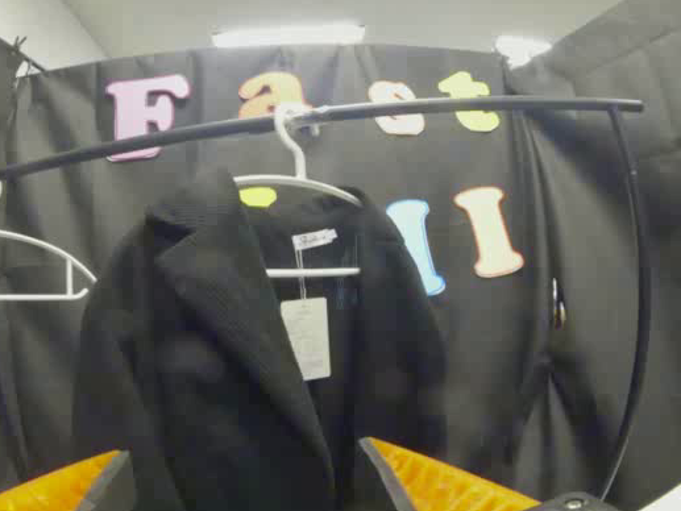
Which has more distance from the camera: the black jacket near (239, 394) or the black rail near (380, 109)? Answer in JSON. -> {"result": "black rail"}
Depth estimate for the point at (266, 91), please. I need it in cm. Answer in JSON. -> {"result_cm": 129.3}
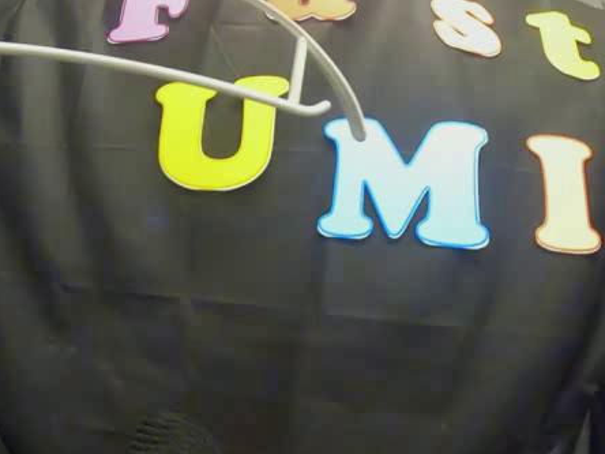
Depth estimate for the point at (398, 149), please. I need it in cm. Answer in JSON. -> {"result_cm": 92.3}
